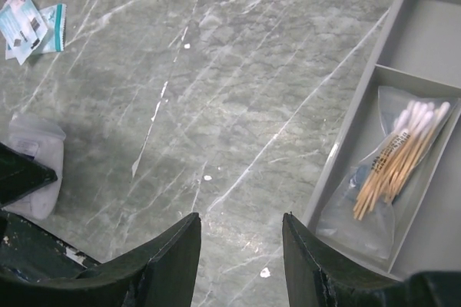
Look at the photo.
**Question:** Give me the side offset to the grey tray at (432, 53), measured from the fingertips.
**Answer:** right 15.3 centimeters

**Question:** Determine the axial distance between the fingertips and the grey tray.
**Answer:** 15.9 centimeters

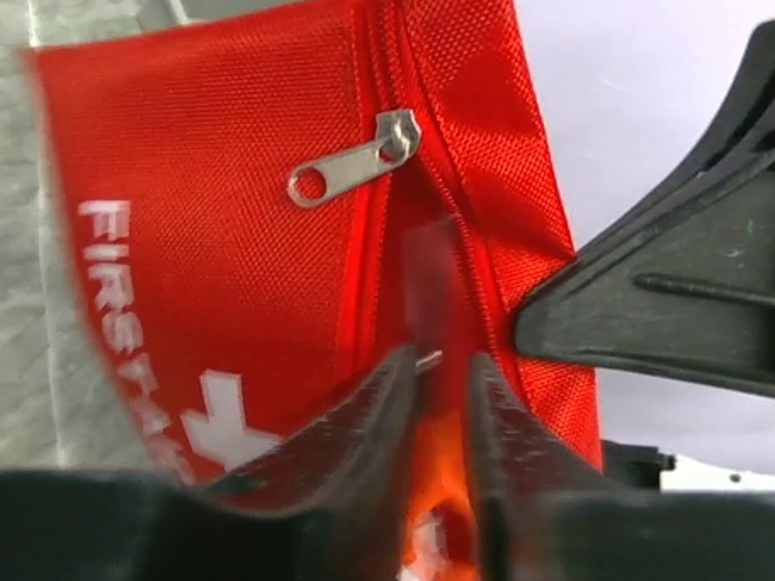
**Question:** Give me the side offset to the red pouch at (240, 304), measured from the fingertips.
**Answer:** left 4.3 centimeters

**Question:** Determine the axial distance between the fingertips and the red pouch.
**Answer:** 0.6 centimeters

